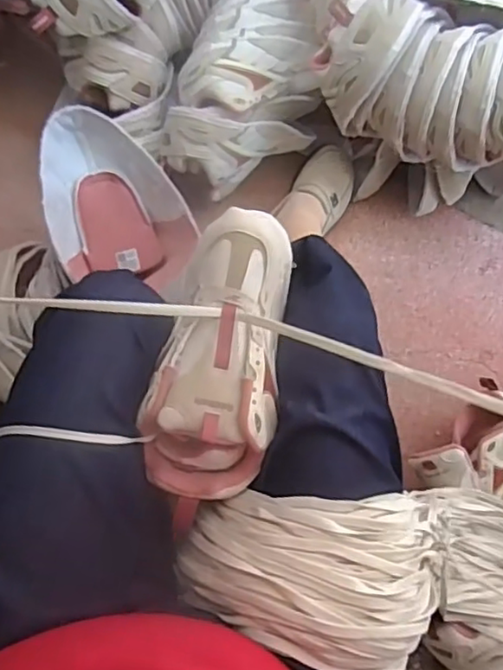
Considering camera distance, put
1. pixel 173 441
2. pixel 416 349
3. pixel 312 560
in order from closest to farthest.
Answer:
pixel 312 560, pixel 173 441, pixel 416 349

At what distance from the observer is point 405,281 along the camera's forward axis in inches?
37.60

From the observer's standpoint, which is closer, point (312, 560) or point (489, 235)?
point (312, 560)

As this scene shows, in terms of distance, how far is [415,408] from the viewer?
0.949 metres

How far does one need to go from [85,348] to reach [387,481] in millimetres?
254

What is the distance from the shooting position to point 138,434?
49.2cm

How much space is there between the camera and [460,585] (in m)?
0.727

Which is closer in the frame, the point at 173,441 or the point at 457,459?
the point at 173,441

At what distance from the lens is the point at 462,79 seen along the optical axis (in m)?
0.774

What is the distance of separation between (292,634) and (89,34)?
0.710 meters

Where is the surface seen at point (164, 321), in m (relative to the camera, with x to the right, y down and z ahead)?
(-0.068, -0.011, 0.505)

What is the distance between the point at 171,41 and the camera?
91.6cm

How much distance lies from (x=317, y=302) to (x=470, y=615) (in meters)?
0.458

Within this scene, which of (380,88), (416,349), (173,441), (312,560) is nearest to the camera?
(312,560)

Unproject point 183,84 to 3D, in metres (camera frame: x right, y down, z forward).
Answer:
(-0.089, -0.334, 0.849)

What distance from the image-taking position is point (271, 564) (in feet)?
1.484

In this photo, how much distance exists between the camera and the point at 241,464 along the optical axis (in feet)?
1.652

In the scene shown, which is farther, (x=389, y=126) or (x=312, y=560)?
(x=389, y=126)

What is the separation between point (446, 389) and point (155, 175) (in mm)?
458

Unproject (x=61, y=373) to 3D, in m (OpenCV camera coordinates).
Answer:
(-0.146, 0.030, 0.498)

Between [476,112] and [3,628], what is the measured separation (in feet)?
2.441

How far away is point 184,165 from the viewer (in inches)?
33.45

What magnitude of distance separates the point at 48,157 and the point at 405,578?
541mm
